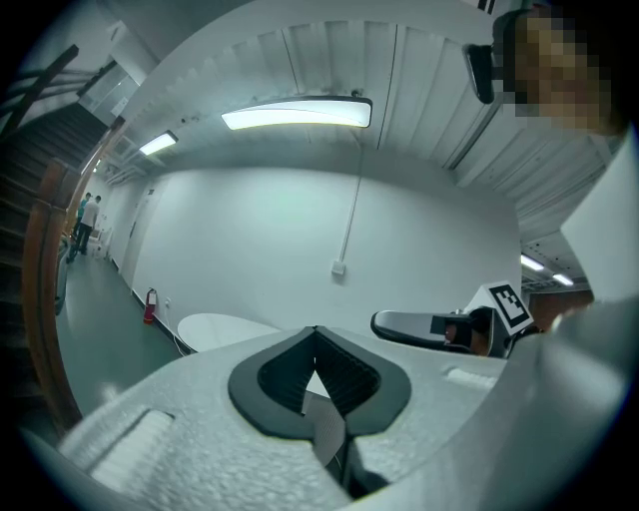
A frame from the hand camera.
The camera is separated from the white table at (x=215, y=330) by 75.5 cm.
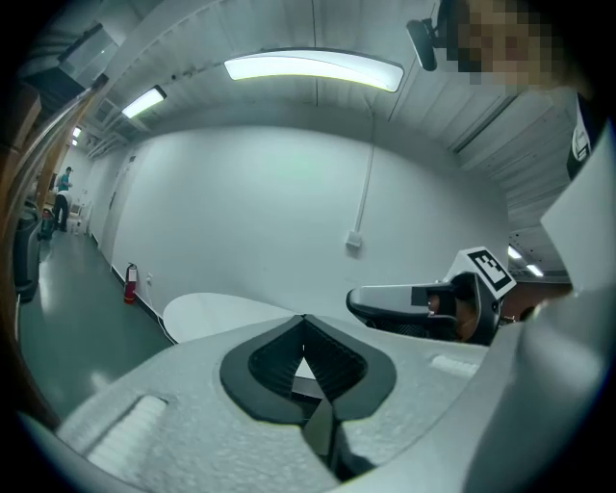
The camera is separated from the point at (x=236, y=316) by 66.2 cm.
